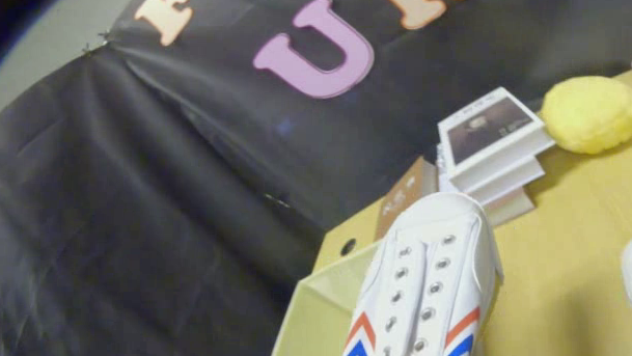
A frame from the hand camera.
distance camera the white canvas shoe near (x=424, y=293)
(in inches) Digits only.

5.5

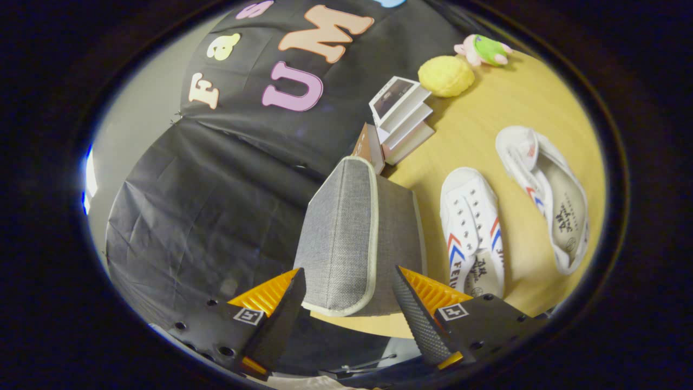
distance camera the surface at (x=275, y=144)
(in inches) Digits only.

40.5

